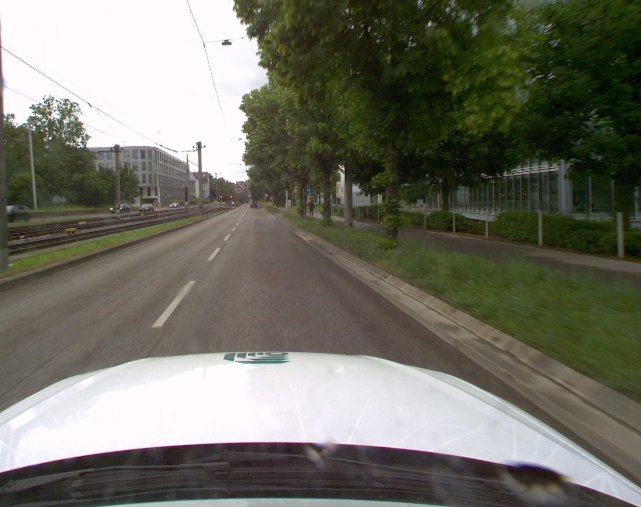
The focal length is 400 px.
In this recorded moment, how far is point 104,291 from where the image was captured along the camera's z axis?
6.69m

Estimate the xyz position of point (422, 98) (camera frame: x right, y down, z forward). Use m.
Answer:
(2.49, -3.86, 10.15)

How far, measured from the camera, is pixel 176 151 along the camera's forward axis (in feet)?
125

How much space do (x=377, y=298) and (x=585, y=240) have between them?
8109 mm

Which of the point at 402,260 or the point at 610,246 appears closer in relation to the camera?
the point at 402,260

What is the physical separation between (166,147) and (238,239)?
76.4 feet

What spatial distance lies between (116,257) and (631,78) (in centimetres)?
1449

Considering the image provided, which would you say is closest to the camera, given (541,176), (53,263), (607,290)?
(607,290)

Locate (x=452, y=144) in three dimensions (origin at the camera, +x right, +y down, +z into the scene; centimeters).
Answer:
(596, -508, 1932)

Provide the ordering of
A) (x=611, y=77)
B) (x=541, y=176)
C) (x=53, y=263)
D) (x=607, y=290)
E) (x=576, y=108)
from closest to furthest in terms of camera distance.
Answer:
(x=607, y=290) < (x=53, y=263) < (x=611, y=77) < (x=576, y=108) < (x=541, y=176)

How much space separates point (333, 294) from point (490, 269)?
8.98ft

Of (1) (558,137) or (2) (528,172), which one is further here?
(2) (528,172)

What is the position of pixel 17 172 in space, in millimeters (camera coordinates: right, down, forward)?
(-44940, -11389, 50952)

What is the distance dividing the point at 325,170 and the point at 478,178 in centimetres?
722

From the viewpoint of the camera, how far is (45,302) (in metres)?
5.78

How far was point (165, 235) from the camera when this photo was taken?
60.2ft

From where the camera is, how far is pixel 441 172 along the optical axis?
63.1 feet

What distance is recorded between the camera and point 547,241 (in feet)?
44.3

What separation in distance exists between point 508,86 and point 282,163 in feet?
66.4

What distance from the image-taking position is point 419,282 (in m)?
6.87

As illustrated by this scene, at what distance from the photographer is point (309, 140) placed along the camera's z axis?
18007mm

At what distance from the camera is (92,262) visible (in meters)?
9.75

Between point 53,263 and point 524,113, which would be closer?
point 53,263
